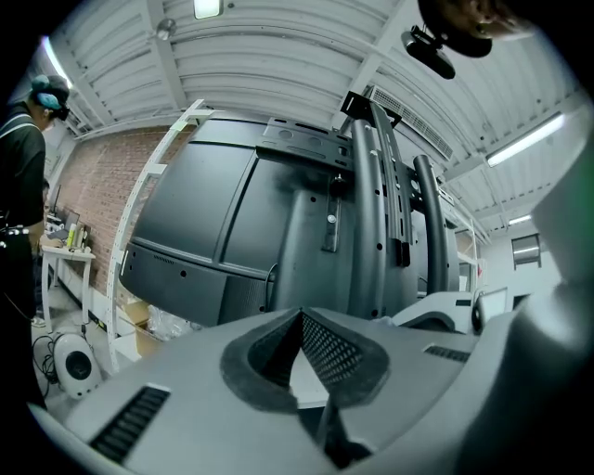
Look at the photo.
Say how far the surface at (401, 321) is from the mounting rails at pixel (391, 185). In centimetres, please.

~28.9 cm

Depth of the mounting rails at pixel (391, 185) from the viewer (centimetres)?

Somewhere near 28.0 cm.

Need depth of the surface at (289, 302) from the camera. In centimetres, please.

I'd estimate 22.5 cm.

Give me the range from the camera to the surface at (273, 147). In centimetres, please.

It's about 24.8 cm away.

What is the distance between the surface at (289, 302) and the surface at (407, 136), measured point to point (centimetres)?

Close to 187.3 cm.

